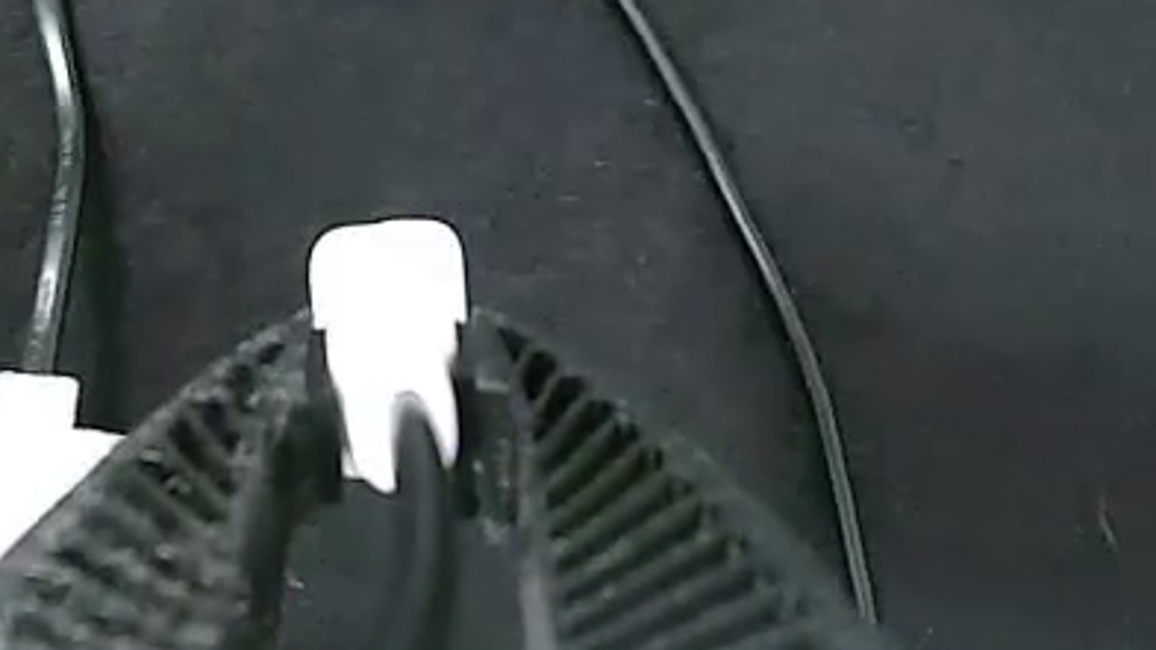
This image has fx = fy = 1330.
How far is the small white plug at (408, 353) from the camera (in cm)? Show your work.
Real size ≈ 1.3 cm
Endpoints: (328, 360), (457, 349)
Size in the image = √((457 − 328)² + (360 − 349)²) = 129 px
Depth = focal length × real size / size in the image = 1330 × 1.3 / 129 = 13.4 cm
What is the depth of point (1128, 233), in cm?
20.4
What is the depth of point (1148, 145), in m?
0.208
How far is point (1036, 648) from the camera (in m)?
0.190
